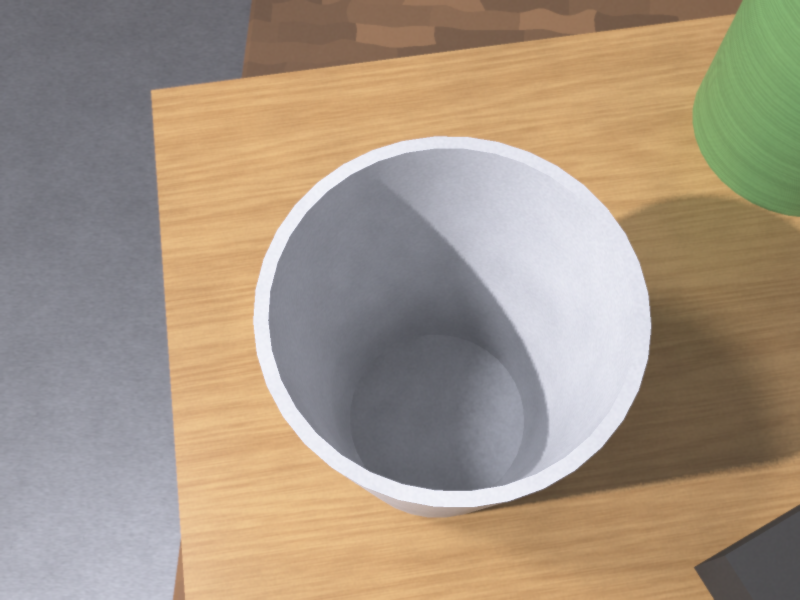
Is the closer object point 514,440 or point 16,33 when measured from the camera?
point 514,440

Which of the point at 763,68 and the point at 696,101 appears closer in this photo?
the point at 763,68

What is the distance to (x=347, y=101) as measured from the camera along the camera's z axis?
1.039 ft

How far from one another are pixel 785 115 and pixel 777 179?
29 mm

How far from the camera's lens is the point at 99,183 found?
46.50 inches

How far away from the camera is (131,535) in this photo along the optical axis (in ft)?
3.347

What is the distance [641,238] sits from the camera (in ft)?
0.976

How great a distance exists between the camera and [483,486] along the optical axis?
10.41 inches

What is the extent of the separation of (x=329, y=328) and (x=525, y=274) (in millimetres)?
51

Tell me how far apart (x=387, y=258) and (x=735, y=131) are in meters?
0.122

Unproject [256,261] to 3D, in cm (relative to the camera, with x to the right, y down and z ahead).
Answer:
(-4.5, -1.2, 29.5)

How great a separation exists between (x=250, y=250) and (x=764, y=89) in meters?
0.159

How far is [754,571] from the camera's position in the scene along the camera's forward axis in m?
0.233

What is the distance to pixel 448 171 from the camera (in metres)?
0.212

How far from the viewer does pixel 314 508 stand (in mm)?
266

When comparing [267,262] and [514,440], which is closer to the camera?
[267,262]

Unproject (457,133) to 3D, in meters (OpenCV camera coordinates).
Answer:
(0.019, -0.055, 0.312)
